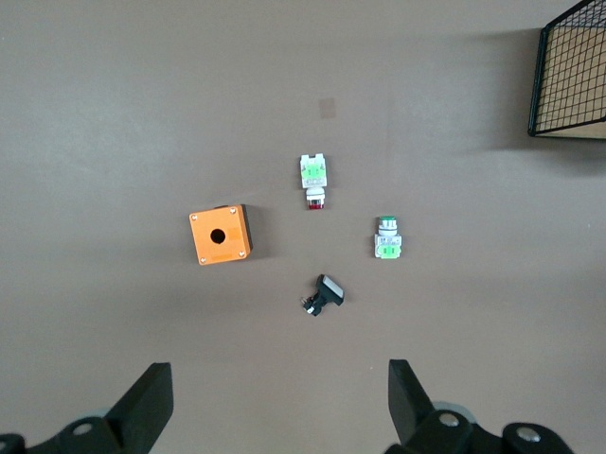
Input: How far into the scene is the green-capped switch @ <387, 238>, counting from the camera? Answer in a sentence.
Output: The green-capped switch @ <387, 238> sits 56.1cm from the camera.
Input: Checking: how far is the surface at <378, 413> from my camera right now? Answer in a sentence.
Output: The z-distance from the camera to the surface at <378, 413> is 63.3cm.
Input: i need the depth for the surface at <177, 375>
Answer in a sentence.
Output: Relative to the camera, the surface at <177, 375> sits at a depth of 62.9cm.
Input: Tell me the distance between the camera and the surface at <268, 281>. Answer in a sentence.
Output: Judging by eye, the surface at <268, 281> is 60.0cm from the camera.
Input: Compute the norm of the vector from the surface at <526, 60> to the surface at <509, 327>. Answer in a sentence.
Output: The distance of the surface at <526, 60> from the surface at <509, 327> is about 42.1cm.
